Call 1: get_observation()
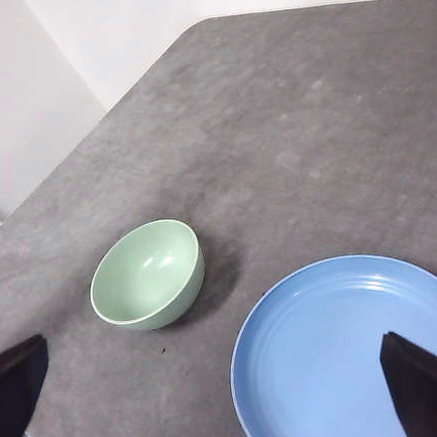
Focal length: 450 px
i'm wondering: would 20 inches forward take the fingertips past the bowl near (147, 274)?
Yes.
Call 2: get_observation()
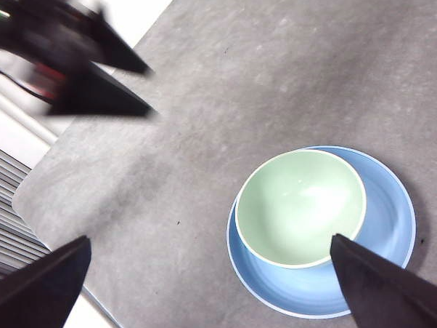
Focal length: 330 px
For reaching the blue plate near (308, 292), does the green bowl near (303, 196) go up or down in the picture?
Down.
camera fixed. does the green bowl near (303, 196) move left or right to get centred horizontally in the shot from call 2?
Left.
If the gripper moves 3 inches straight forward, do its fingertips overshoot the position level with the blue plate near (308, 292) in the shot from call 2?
No.
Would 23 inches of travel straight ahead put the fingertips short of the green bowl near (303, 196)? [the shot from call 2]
No.
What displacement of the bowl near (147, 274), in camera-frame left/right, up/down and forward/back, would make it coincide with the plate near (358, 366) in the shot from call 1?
Right 7.9 inches / down 2.4 inches / back 7.4 inches.
